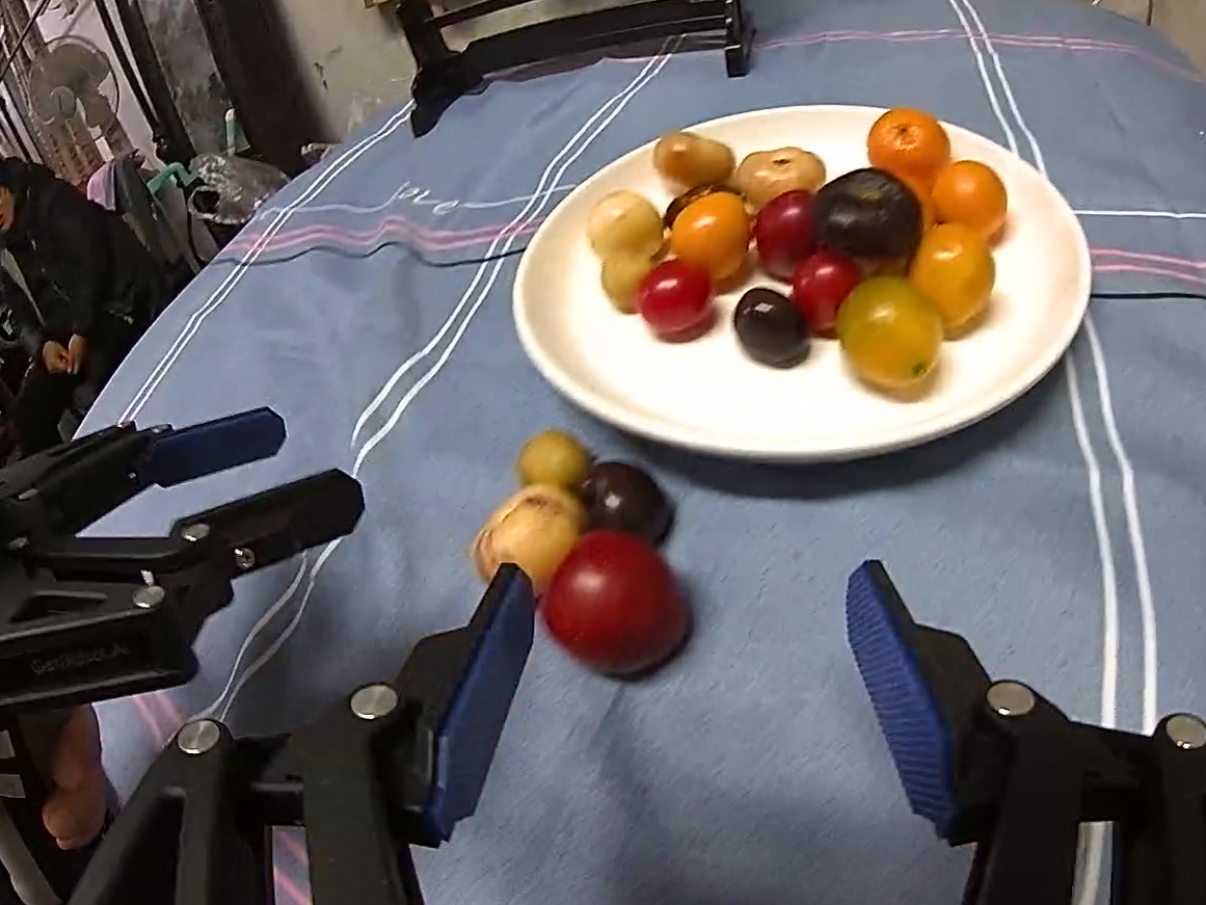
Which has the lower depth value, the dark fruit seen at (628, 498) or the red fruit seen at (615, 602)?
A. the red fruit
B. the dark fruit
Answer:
A
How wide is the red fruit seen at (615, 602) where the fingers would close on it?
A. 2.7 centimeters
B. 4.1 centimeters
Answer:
B
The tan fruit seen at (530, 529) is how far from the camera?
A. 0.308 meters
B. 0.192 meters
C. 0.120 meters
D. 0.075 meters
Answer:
B
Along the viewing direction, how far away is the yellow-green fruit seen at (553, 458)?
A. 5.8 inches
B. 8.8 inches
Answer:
B
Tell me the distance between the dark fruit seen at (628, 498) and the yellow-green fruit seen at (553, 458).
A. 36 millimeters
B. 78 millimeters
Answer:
A
